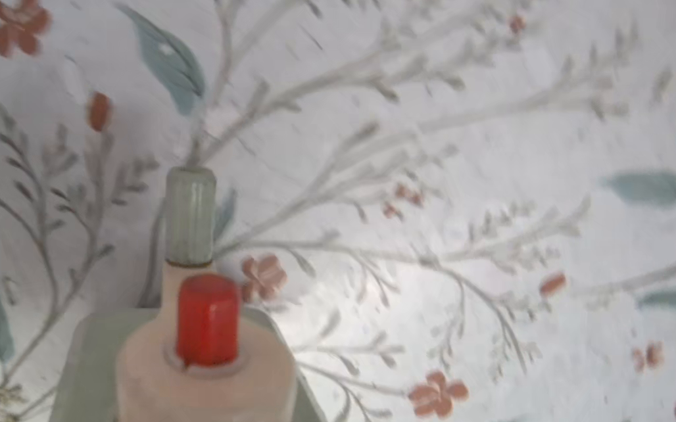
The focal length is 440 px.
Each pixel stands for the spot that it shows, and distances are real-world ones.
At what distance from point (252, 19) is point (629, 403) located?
6.95 inches

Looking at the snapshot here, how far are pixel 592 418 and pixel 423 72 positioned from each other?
13.1 cm

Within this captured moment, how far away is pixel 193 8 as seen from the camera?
0.120 m

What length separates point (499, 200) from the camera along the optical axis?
0.510ft

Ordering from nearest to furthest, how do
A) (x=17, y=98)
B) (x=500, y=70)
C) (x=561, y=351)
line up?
(x=17, y=98), (x=500, y=70), (x=561, y=351)

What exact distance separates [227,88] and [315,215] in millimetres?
44

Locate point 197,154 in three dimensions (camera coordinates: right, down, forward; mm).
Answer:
(-41, -16, 126)

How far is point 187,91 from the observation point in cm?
12.3

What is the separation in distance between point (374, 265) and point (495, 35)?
0.220 feet

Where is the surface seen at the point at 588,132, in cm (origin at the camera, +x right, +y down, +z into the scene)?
(6.8, -1.9, 15.9)

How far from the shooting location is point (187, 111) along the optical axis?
0.124 meters

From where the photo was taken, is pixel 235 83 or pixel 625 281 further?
pixel 625 281

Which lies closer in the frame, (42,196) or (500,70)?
(42,196)

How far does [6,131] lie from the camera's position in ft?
0.357

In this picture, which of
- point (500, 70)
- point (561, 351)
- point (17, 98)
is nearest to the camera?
point (17, 98)

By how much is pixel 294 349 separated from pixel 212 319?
88 millimetres

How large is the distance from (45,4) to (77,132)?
0.032 m

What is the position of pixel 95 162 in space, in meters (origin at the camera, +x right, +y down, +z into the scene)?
(-0.070, -0.014, 0.118)

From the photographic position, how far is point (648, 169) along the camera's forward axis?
0.548ft

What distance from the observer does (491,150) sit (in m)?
0.152

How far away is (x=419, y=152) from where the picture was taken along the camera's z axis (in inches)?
5.73

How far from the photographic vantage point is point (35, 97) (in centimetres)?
11.0

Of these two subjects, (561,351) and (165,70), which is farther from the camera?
(561,351)
